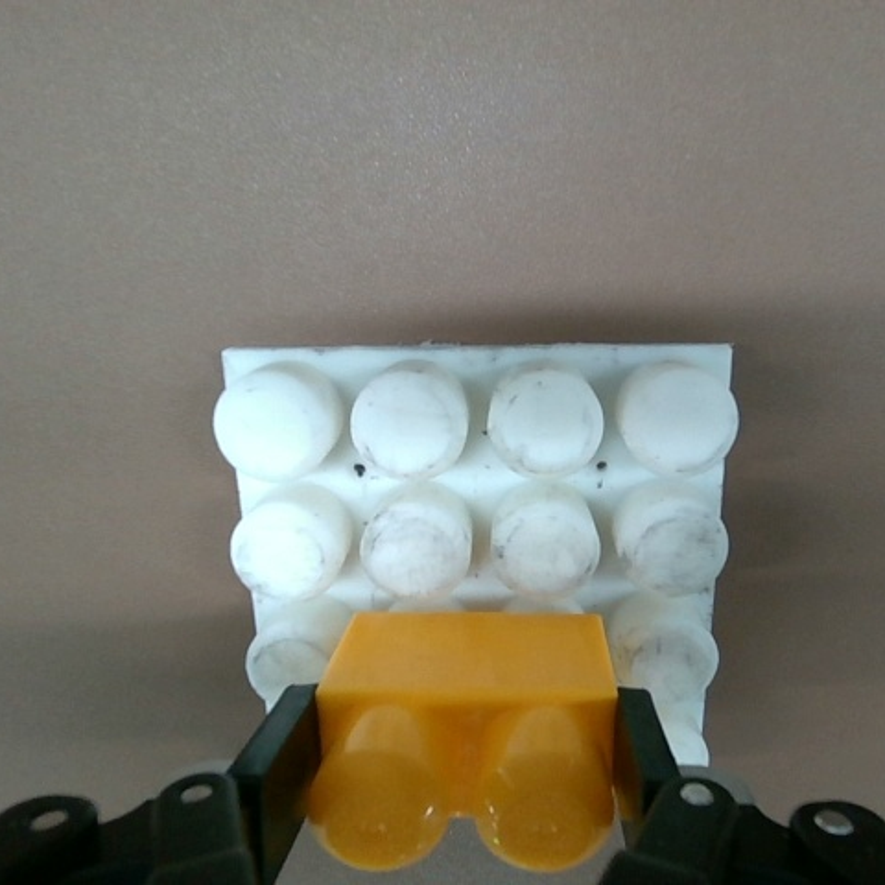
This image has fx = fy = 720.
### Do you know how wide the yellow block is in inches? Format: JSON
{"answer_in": 2.3}

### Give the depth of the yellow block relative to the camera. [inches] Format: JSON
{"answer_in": 5.5}

